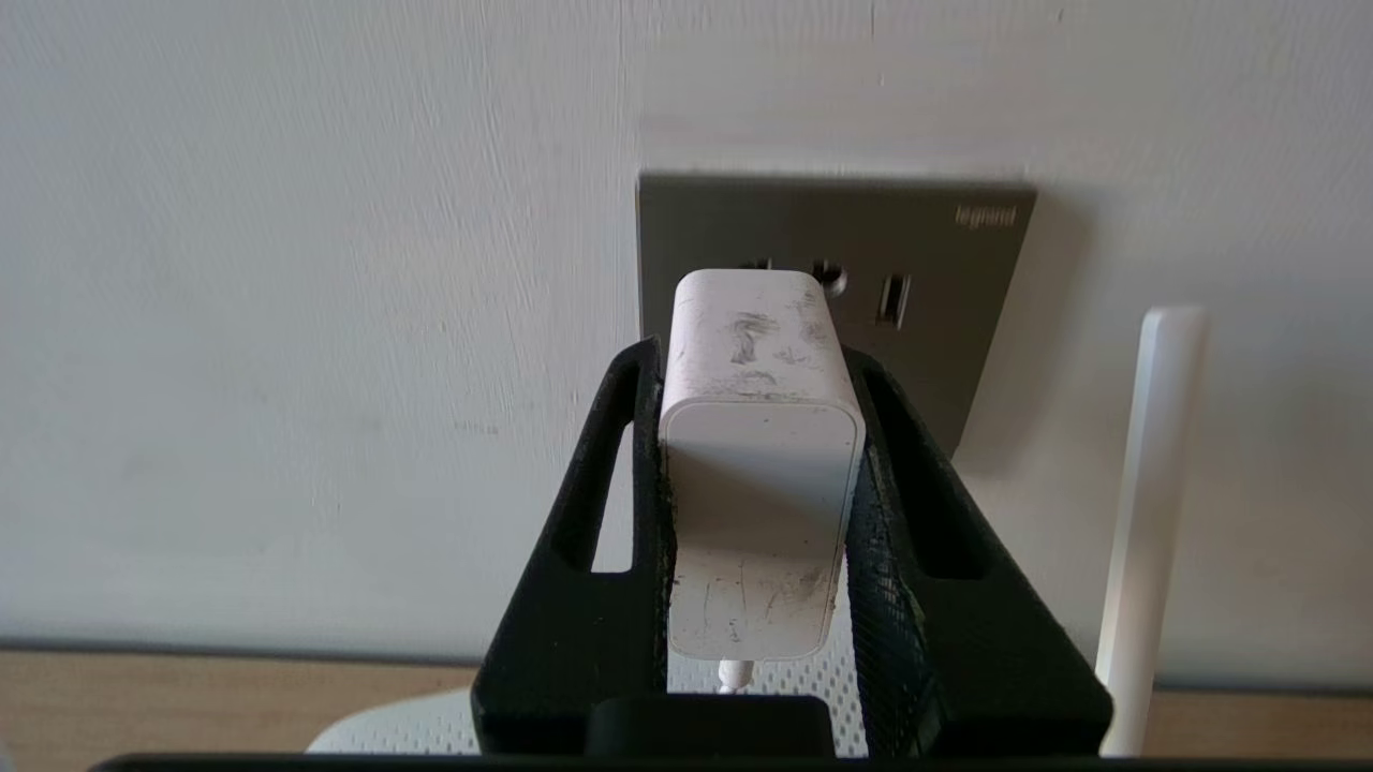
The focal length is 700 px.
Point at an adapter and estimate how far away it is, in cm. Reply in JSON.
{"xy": [757, 449], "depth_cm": 9.8}
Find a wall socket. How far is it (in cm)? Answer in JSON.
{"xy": [923, 269], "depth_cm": 16.3}
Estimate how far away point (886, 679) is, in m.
0.082
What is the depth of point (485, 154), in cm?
16.1
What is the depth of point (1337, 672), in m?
0.260
